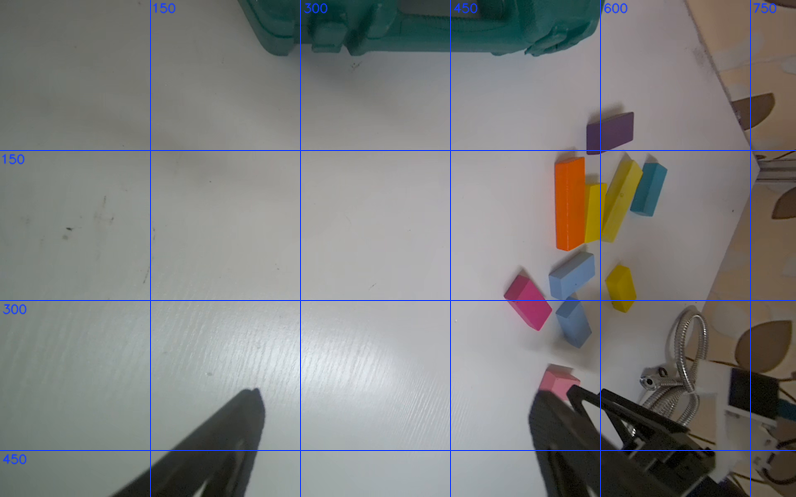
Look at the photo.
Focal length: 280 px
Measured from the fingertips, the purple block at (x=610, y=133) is 342 millimetres away.
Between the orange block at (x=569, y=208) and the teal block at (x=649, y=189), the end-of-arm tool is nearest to the orange block.
